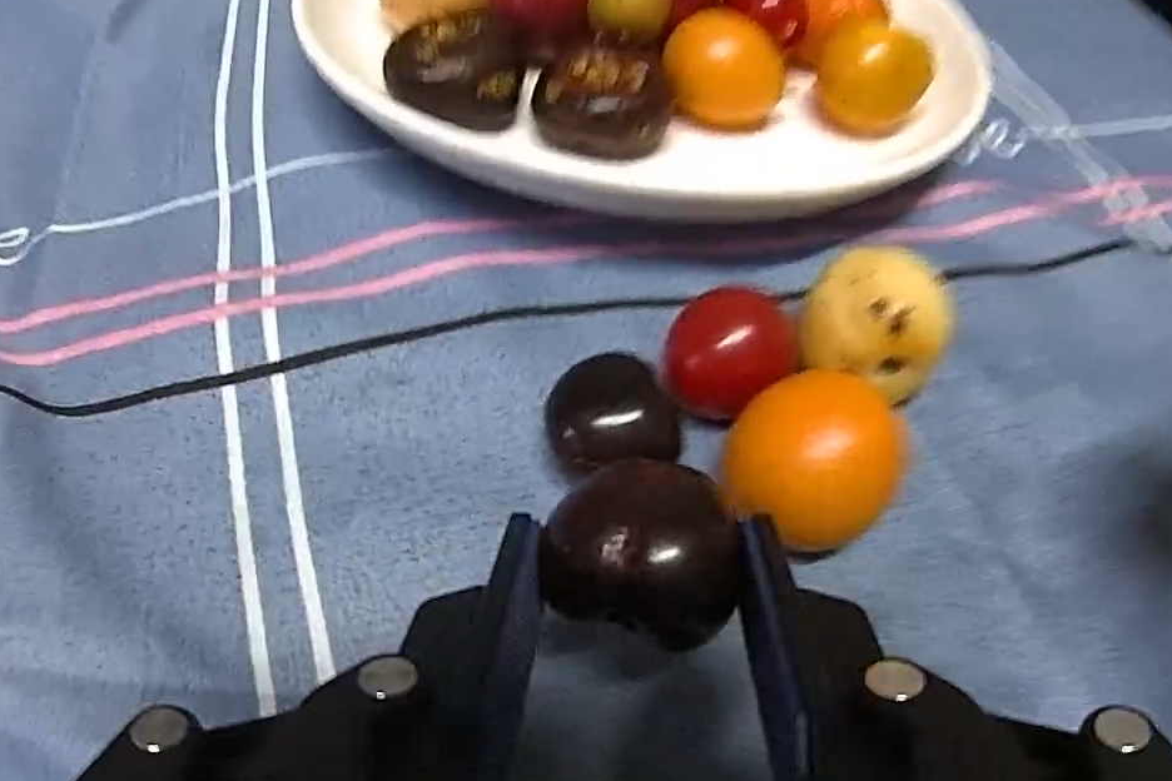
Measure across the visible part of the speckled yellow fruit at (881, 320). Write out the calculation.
True span: about 3.5 cm
Edge pixels: (809, 290), (945, 347)
Span in pixels = sqrt((945 - 809)^2 + (347 - 290)^2) = 147 px
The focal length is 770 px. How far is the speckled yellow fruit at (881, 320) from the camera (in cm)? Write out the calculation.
Depth = focal length * true span / span in pixels = 770 * 3.5 / 147 = 18.3 cm
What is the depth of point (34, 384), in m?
0.16
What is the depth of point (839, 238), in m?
0.22
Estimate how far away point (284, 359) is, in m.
0.18
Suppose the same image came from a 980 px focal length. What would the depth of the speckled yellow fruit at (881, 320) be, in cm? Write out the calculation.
Depth = focal length * true span / span in pixels = 980 * 3.5 / 147 = 23.3 cm
